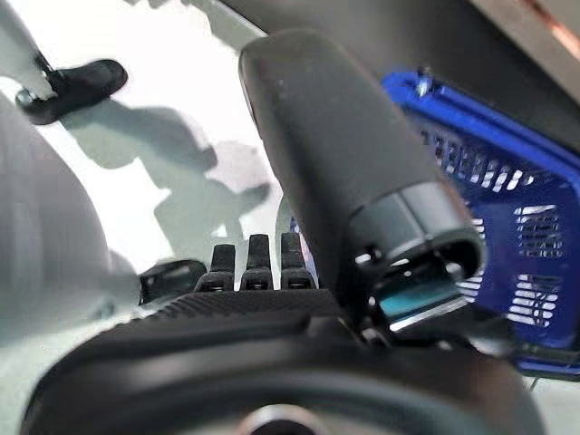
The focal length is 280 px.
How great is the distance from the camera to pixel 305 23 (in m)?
0.53

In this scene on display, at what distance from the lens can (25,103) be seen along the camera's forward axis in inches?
18.11

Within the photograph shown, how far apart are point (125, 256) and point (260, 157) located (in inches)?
13.27

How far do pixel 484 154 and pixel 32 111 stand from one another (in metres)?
0.74

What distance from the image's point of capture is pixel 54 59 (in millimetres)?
525

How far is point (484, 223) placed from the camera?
0.56m

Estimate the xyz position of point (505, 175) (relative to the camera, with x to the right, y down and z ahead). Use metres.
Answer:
(0.367, -0.062, 0.455)

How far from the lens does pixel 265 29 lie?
2.032 ft

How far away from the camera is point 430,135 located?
0.39 m

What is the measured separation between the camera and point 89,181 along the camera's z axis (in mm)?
520

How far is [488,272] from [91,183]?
0.78 metres

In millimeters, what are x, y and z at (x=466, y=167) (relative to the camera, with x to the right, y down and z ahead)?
(299, -75, 452)

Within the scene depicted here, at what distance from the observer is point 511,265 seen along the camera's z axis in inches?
19.71

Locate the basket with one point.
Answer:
[507, 208]

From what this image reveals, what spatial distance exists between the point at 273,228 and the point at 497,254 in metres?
0.45
